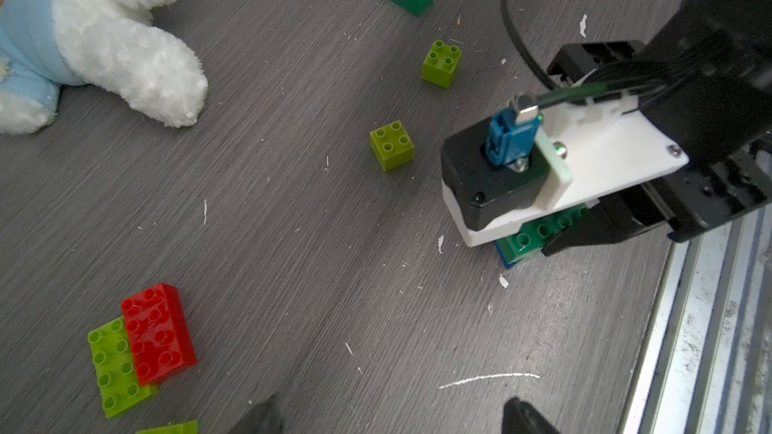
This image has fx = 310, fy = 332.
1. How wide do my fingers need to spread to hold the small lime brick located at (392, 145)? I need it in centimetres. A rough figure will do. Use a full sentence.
Side to side, the width of the small lime brick located at (392, 145) is about 4 cm.
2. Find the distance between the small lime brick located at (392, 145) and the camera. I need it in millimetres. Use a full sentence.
The small lime brick located at (392, 145) is at a depth of 278 mm.
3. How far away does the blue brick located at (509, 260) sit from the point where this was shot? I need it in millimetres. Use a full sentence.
In this image, the depth of the blue brick located at (509, 260) is roughly 227 mm.
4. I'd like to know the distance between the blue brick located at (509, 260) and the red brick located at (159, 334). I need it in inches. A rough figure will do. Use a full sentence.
In the real scene, the blue brick located at (509, 260) and the red brick located at (159, 334) are separated by 10 in, point to point.
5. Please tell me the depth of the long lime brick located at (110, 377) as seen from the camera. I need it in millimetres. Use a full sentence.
Along the camera's viewing axis, the long lime brick located at (110, 377) is 225 mm out.
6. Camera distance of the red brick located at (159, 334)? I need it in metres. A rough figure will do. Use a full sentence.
The red brick located at (159, 334) sits 0.23 m from the camera.
